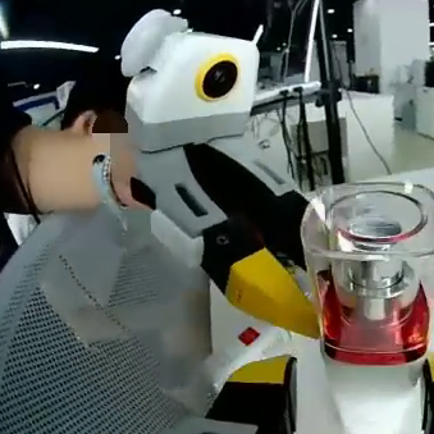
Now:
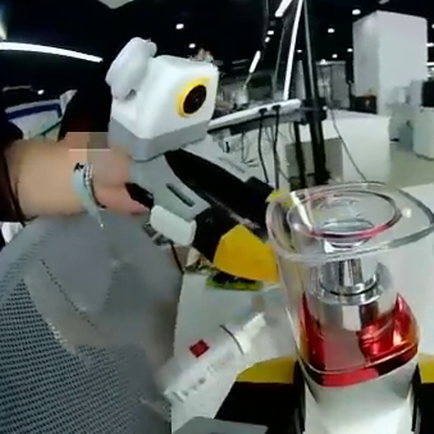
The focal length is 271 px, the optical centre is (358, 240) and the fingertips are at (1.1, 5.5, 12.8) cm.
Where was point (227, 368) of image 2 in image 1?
[274, 353]
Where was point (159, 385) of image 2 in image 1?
[206, 377]
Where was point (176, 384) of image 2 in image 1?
[223, 374]
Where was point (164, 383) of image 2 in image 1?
[211, 374]
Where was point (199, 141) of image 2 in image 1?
[233, 137]
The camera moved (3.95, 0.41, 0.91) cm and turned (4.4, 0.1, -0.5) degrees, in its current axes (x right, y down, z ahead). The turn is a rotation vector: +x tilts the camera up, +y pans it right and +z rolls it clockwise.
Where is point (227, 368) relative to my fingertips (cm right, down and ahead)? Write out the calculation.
Same point in image 1: (274, 353)
Lens distortion: too large to triangulate
Depth by eye: about 19.7 cm
Right of the camera: about -11.4 cm
Down from the camera: about 11.2 cm
Offset = (right, down, depth) - fingertips = (-11.4, 11.2, 19.7) - (1.1, 5.5, 12.8) = (-12.5, 5.7, 6.9) cm
If I closed now, would that point be between the fingertips? no
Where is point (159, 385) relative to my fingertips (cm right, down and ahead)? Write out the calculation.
Same point in image 1: (206, 377)
Lens distortion: too large to triangulate
Depth by eye: about 14.7 cm
Right of the camera: about -15.7 cm
Down from the camera: about 11.6 cm
Offset = (right, down, depth) - fingertips = (-15.7, 11.6, 14.7) - (1.1, 5.5, 12.8) = (-16.8, 6.1, 1.9) cm
If I closed now, would that point be between the fingertips? no
